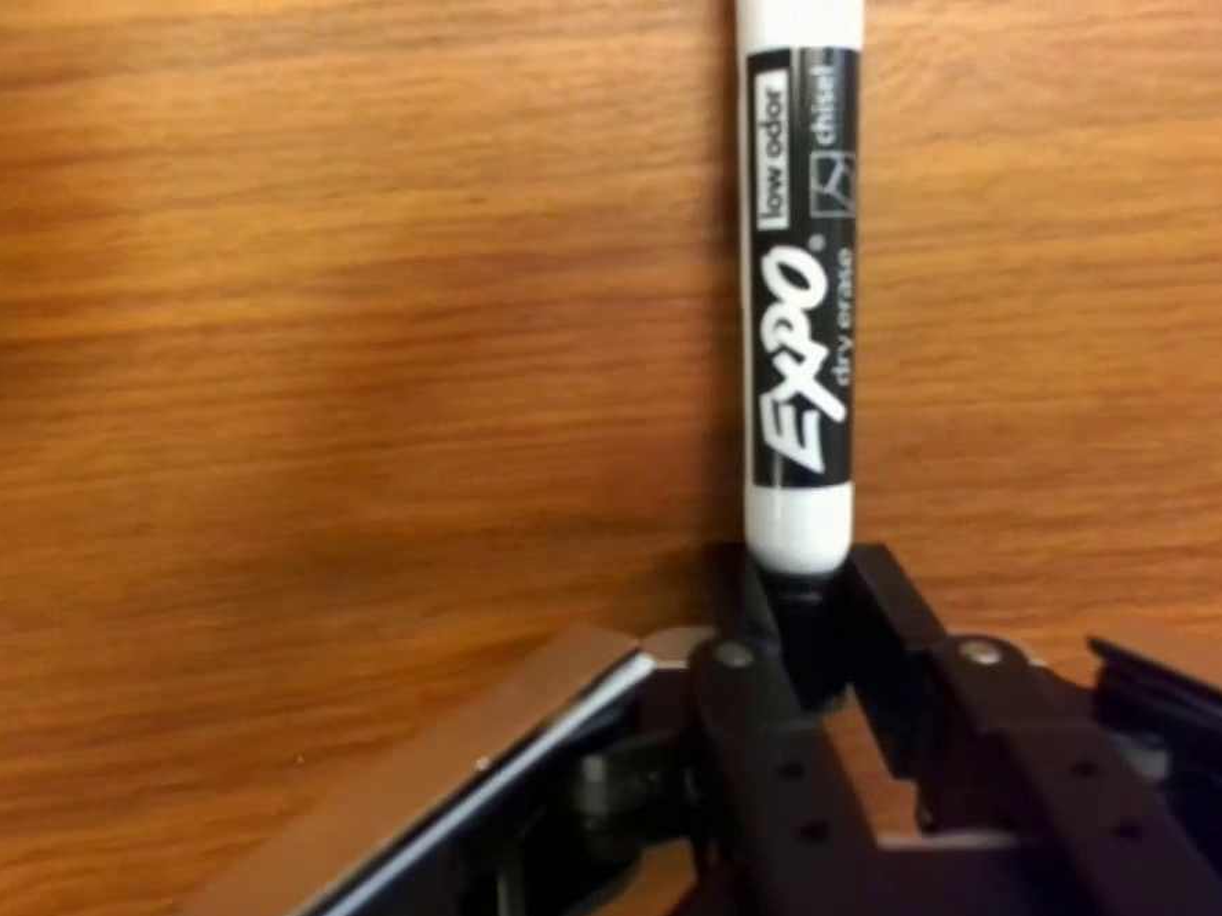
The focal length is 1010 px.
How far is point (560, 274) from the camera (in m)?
0.167
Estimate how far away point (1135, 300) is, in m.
0.178
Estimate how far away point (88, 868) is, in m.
0.185
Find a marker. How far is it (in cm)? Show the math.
Pixel: (816, 229)
Endpoints: (741, 288), (854, 288)
Size in pixels = 854 - 741 = 113 px
True size ≈ 1.7 cm
Distance from the camera = focal length × true size / size in pixels = 1010 × 1.7 / 113 = 15.2 cm
